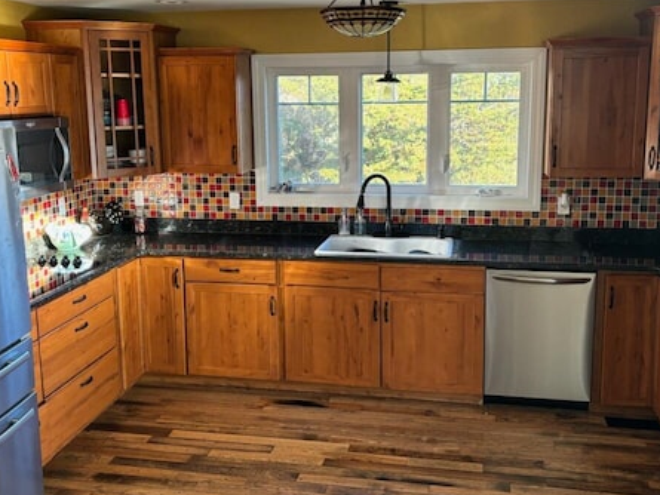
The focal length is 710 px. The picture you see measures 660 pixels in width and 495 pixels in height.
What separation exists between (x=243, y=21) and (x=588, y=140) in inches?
86.8

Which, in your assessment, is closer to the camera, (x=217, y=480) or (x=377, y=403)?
(x=217, y=480)

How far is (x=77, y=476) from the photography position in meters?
3.42

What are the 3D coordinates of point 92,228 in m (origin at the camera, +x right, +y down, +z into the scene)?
(-1.57, -0.12, 4.71)

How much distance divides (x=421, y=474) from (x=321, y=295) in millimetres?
1169

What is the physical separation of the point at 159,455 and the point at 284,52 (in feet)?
8.08

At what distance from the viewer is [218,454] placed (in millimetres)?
3597

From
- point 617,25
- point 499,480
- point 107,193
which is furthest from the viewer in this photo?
point 107,193

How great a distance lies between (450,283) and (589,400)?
99 centimetres

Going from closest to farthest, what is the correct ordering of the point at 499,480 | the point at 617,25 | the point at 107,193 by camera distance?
the point at 499,480 → the point at 617,25 → the point at 107,193

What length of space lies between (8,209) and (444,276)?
7.34 feet

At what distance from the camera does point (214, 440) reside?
12.3ft

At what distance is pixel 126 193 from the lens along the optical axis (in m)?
4.80

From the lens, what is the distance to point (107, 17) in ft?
14.3

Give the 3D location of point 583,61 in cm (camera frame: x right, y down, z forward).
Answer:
(140, -103, 386)

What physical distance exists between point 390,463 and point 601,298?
1.41 metres

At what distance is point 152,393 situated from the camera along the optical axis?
4.34 metres

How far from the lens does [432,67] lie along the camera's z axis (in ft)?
14.1

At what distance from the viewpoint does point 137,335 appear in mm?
4255

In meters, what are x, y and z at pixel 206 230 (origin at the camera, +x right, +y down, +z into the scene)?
(-0.82, -0.12, 4.76)

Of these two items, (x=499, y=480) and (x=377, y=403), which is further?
(x=377, y=403)

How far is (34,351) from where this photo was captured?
3219 millimetres

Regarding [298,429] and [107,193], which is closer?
[298,429]
